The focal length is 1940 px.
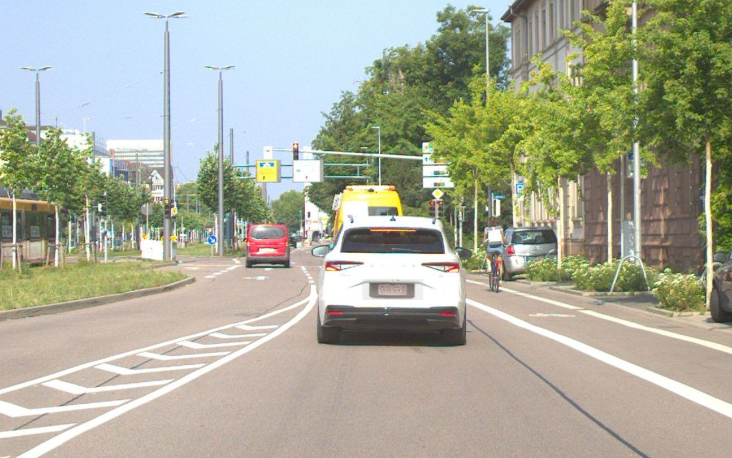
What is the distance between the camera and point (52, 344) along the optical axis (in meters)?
26.5

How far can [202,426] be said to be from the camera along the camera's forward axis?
15.4 meters

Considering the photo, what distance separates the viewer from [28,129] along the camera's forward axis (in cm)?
6297

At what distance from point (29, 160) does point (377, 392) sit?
45.3 metres

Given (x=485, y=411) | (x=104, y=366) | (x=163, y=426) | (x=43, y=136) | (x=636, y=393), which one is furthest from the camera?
(x=43, y=136)

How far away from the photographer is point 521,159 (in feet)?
212

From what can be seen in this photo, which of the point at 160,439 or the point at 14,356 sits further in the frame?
the point at 14,356

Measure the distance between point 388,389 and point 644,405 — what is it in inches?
112

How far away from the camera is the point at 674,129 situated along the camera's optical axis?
34.2 m

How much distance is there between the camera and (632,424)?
1584 centimetres

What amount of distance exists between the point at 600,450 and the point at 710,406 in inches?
154

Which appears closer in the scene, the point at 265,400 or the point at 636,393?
the point at 265,400

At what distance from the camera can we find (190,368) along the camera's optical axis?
21870mm

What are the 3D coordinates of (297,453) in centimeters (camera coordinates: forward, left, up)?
(1336, 47, -154)

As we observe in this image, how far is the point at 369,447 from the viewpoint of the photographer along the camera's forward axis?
546 inches

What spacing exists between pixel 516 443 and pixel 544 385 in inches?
222

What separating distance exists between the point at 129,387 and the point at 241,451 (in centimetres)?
575

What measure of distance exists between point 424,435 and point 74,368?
7.73 meters

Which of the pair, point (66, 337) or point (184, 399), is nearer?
point (184, 399)

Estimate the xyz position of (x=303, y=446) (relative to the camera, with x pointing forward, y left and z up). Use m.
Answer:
(14.04, 0.45, -1.57)

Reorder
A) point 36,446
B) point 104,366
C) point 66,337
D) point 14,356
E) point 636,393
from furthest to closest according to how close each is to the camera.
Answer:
point 66,337 → point 14,356 → point 104,366 → point 636,393 → point 36,446

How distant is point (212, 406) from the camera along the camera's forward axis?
1719 cm

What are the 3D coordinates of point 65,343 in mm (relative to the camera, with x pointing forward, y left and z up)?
(26524, 4117, -1561)
